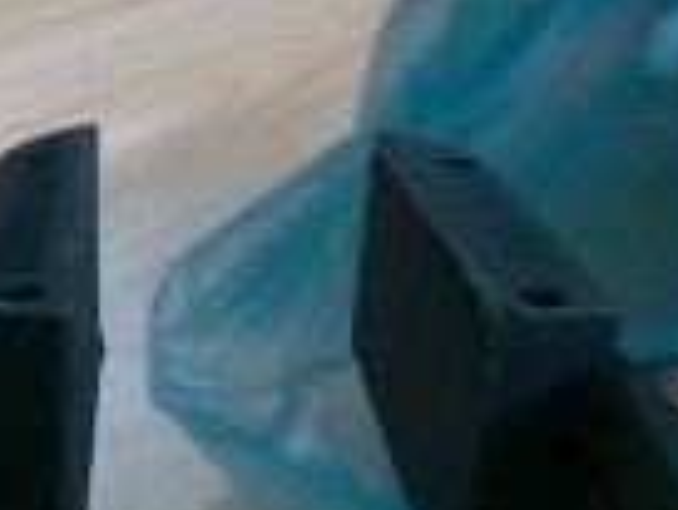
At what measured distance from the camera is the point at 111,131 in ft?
1.115

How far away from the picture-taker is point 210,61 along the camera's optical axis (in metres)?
0.379

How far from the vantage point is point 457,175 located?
98 millimetres

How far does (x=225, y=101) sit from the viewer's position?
37.0 centimetres

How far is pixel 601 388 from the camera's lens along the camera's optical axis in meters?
0.080

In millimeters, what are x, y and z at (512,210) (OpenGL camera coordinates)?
(14, 4, -93)

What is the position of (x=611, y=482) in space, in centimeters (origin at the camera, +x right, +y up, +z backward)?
(1.7, -1.5, -7.6)

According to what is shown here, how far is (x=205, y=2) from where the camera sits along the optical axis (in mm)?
398

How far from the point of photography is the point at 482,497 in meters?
0.083

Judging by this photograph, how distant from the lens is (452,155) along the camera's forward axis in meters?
0.102

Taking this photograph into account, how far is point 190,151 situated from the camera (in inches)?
13.72

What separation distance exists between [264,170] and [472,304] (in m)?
0.278

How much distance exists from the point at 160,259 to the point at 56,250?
0.780 feet

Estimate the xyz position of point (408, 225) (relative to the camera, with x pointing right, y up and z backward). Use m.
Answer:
(0.006, 0.003, -0.095)

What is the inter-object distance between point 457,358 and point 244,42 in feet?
1.064
